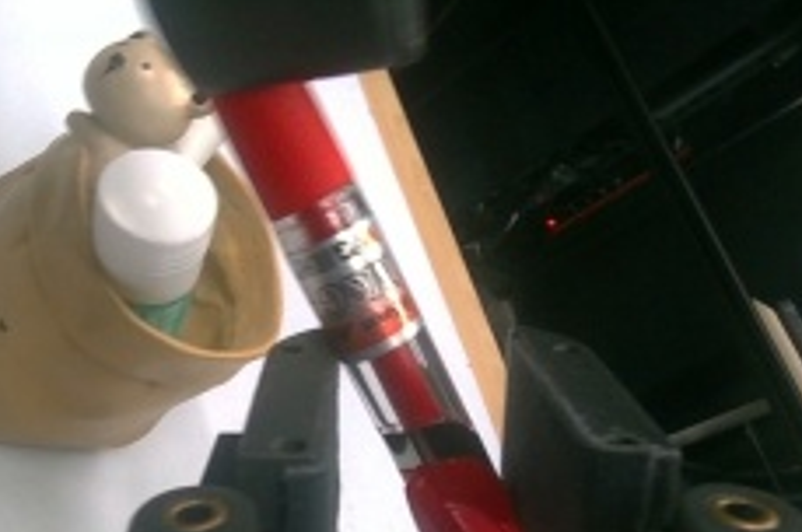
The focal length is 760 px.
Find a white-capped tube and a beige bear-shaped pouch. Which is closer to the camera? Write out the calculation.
White-capped tube: at (152, 222), depth ≈ 15.8 cm
Beige bear-shaped pouch: at (57, 344), depth ≈ 18.5 cm
Comparison: 15.8 < 18.5
Closer to the camera: white-capped tube
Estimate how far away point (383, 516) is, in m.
0.34
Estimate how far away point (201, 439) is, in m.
0.28
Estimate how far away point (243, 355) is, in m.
0.19
